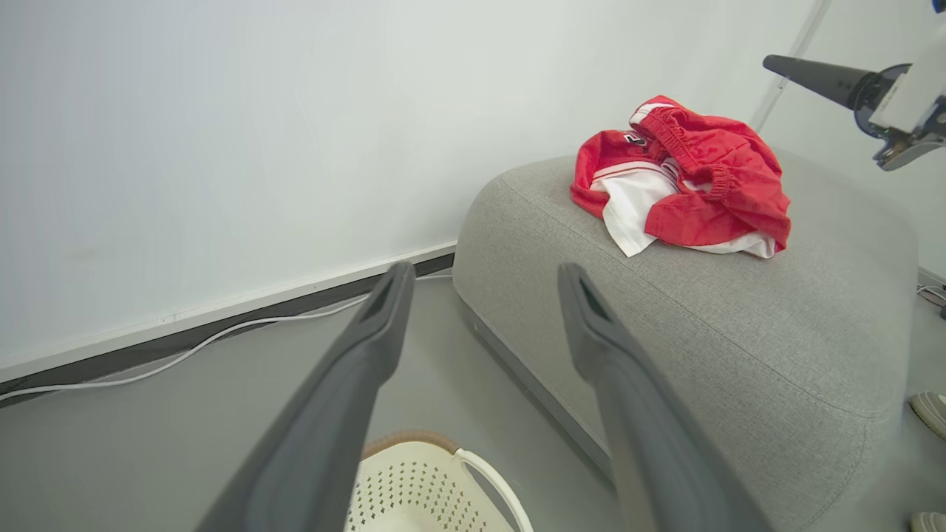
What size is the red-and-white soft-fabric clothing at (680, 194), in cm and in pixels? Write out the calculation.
Physical size ~ 15.4 cm
Edge pixels: (680, 245), (681, 106)
Apparent size = sqrt((681 - 680)**2 + (245 - 106)**2) = 139 px
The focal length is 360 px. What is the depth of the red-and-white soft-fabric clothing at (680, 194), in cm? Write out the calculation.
Depth = focal length * physical size / apparent size = 360 * 15.4 / 139 = 39.9 cm
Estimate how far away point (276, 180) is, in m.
0.474
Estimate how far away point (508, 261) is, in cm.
48.1
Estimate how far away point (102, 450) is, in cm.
39.0
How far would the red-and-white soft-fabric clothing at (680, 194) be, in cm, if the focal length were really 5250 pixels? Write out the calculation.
Depth = focal length * physical size / apparent size = 5250 * 15.4 / 139 = 581.7 cm
